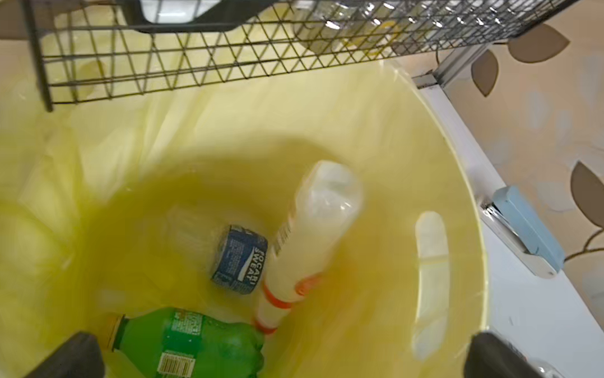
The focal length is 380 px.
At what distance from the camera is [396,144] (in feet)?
0.936

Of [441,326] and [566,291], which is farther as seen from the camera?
[566,291]

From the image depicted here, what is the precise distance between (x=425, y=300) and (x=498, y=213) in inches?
18.37

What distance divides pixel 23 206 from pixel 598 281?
2.787 feet

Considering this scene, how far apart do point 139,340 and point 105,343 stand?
1.25 inches

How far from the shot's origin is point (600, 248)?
2.243 ft

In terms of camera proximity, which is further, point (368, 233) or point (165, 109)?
point (368, 233)

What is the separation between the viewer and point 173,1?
144 mm

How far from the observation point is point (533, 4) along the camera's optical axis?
0.858 feet

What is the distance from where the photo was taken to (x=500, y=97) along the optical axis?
0.733 meters

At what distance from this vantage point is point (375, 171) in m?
0.310

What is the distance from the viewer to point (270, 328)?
1.209 feet

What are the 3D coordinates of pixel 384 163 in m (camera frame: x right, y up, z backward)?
(0.064, 0.021, -0.300)

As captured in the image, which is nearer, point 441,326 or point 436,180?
point 441,326

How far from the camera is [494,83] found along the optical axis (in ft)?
2.409

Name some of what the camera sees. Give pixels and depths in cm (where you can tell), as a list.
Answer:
- green bottle [197, 349]: 34.2 cm
- bin [446, 165]: 25.3 cm
- white bottle [307, 235]
- blue-label bottle [240, 259]: 38.2 cm

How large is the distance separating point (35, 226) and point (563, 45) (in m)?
0.758

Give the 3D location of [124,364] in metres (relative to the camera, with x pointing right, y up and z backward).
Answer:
(-0.157, -0.141, -0.343)
